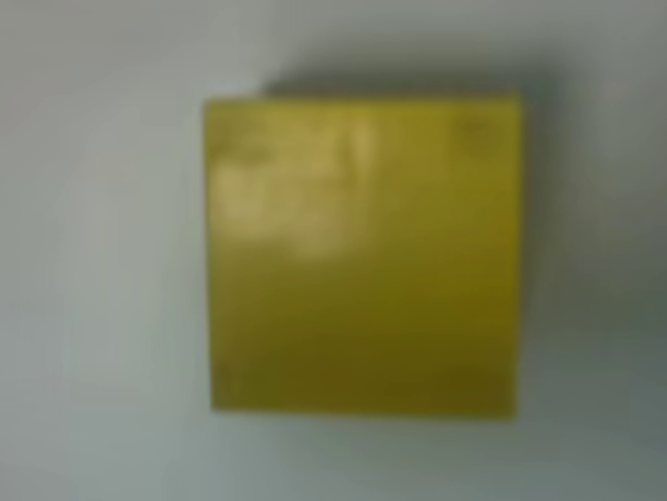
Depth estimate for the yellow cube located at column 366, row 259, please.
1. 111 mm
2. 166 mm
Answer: 2.
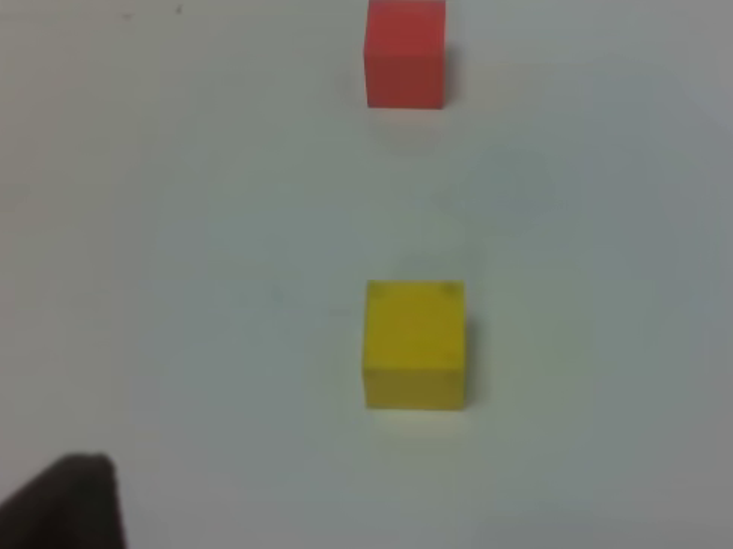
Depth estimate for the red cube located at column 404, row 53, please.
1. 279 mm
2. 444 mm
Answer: 2.
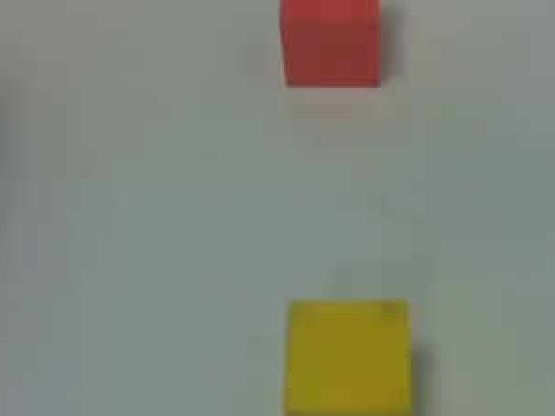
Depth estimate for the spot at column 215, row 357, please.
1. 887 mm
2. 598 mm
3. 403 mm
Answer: 3.
